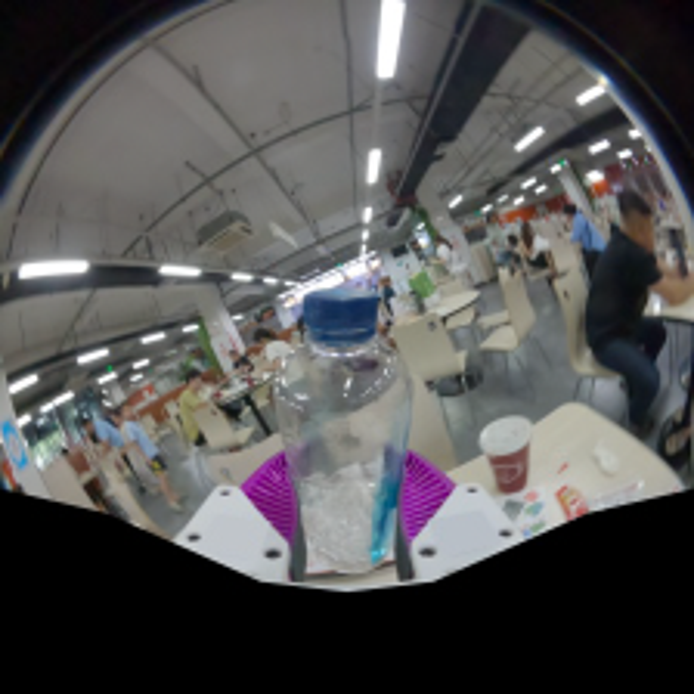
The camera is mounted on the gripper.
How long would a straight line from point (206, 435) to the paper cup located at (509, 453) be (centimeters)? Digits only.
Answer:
243.4
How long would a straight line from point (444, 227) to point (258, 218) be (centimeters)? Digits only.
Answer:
453.7
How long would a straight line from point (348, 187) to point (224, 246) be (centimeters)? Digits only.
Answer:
291.8
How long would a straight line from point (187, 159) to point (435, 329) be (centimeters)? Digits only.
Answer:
360.3
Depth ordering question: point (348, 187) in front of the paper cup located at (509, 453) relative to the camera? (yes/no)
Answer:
no
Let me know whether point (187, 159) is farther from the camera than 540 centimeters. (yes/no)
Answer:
no
